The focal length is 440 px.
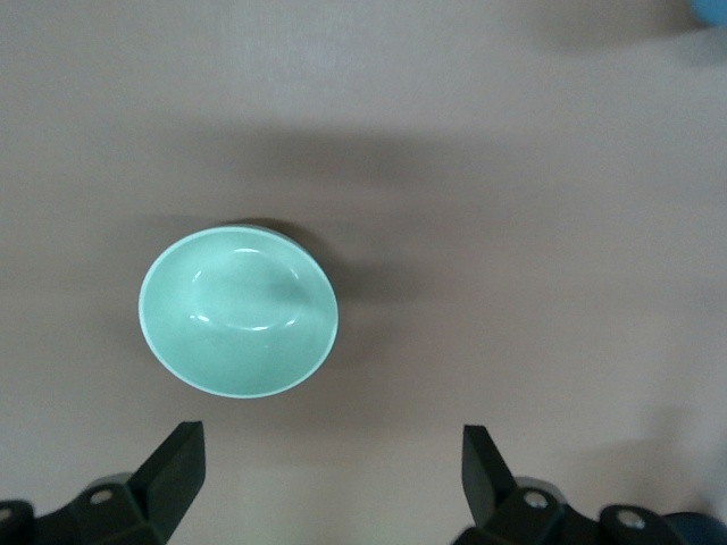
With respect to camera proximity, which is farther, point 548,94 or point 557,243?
point 557,243

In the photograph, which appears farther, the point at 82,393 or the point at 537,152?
the point at 82,393

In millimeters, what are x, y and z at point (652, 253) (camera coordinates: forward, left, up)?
(366, -240, 17)

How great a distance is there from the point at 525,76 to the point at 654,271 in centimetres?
20.5

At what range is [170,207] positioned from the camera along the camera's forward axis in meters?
0.322

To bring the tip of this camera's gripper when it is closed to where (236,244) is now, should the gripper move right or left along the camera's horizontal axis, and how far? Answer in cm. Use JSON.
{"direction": "left", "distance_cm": 8.4}

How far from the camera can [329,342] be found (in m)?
0.316

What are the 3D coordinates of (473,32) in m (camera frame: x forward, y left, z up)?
(0.289, -0.071, 0.161)

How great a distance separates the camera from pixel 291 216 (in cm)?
33.2

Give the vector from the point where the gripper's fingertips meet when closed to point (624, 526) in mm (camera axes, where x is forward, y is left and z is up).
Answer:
(-71, -66, 6)

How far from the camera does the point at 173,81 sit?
0.288m

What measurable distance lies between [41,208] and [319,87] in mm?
219

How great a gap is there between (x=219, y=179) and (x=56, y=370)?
224 millimetres

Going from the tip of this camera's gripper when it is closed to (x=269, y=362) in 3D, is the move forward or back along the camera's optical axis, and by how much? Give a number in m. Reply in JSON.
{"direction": "forward", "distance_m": 0.184}

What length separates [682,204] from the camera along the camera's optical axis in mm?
350

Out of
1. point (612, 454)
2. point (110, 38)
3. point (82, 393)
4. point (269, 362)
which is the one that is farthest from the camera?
point (612, 454)

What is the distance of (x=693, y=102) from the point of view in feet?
1.045

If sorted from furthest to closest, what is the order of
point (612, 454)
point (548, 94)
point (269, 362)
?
point (612, 454)
point (269, 362)
point (548, 94)

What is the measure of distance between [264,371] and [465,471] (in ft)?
0.752

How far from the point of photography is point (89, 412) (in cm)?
38.9

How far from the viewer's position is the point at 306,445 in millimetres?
422

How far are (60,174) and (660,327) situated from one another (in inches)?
19.90

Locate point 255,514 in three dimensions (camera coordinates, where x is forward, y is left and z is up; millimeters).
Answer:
(454, 116, -251)

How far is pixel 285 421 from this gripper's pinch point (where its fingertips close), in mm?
265

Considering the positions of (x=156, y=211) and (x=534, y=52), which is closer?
(x=534, y=52)

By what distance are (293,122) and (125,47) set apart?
0.373 ft

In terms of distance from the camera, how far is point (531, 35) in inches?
11.52
